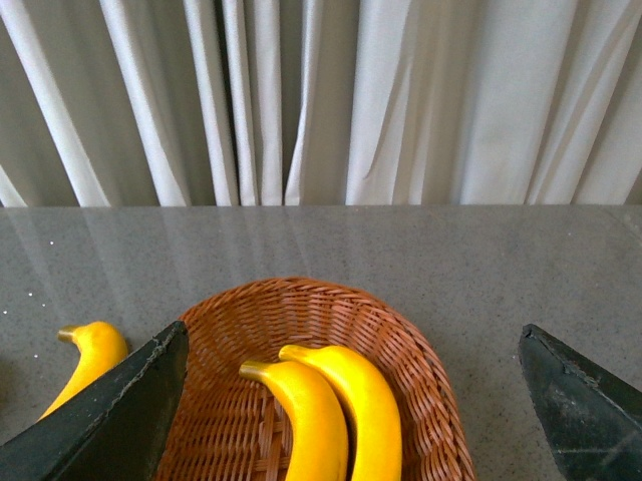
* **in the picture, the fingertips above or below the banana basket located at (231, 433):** Above
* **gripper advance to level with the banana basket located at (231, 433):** 123 millimeters
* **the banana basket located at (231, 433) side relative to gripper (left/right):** Left
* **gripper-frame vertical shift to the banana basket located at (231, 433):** 219 millimeters down
